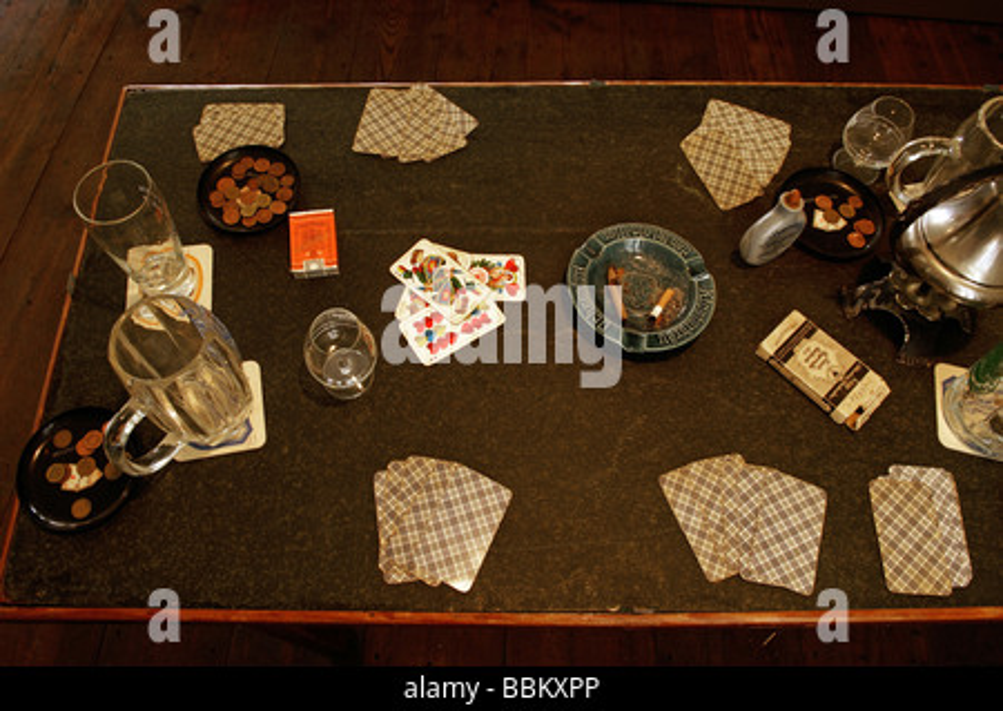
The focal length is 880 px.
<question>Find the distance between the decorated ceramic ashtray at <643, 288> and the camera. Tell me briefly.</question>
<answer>Approximately 945 mm.</answer>
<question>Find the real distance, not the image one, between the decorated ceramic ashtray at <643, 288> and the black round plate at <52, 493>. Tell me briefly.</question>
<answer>~622 mm</answer>
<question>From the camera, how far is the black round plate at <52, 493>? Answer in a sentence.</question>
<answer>I'd say 842 mm.</answer>
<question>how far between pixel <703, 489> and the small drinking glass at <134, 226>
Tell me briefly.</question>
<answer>About 619 mm, straight-line.</answer>
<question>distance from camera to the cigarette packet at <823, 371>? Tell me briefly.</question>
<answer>Close to 900 mm.</answer>
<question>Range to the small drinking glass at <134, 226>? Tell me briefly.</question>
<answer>Roughly 882 mm from the viewpoint.</answer>
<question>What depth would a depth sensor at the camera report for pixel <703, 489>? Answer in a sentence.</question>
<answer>The camera is 859 mm from pixel <703, 489>.</answer>
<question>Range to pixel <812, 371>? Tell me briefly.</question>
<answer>Depth: 900 mm.</answer>
